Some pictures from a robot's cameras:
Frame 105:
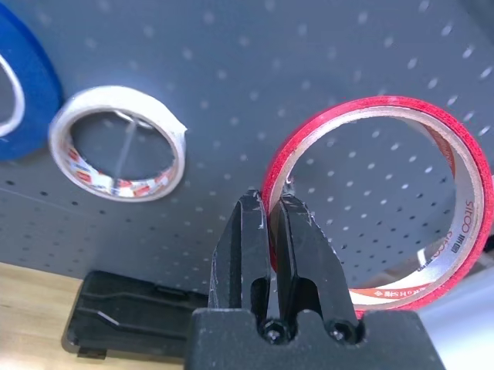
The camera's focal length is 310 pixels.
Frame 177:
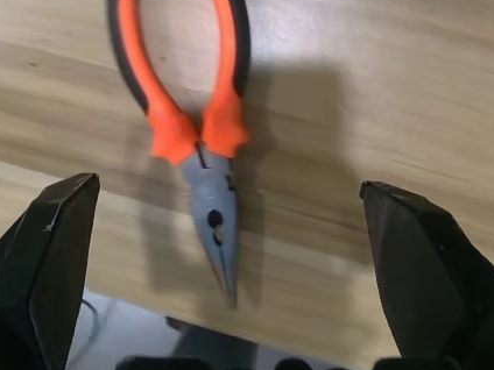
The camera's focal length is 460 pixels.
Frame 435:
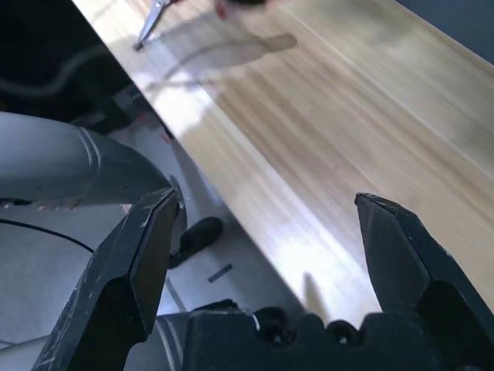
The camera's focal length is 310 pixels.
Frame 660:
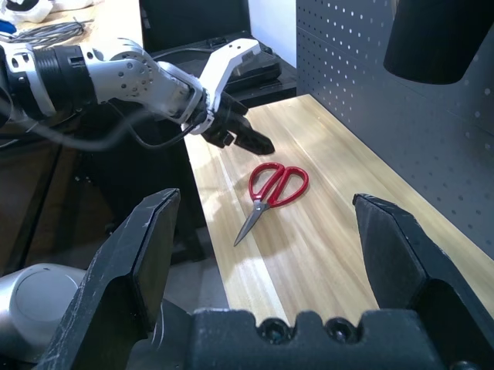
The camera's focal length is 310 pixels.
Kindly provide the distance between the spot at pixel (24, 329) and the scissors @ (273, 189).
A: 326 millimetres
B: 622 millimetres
A
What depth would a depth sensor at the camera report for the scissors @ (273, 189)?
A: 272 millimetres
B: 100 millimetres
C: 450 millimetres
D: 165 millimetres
C
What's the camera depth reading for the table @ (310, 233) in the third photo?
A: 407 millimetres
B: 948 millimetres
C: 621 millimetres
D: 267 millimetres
D
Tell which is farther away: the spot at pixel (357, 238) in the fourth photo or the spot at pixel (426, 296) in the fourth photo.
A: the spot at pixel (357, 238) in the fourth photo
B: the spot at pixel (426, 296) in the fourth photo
A
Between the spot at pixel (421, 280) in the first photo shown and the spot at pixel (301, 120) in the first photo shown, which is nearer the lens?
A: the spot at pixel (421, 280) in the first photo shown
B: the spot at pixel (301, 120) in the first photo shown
A
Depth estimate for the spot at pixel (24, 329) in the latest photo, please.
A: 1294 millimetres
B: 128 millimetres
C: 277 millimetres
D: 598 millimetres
C
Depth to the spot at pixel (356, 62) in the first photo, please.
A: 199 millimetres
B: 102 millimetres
A
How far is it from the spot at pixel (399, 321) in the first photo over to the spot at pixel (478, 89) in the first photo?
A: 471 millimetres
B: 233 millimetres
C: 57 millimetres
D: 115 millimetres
B
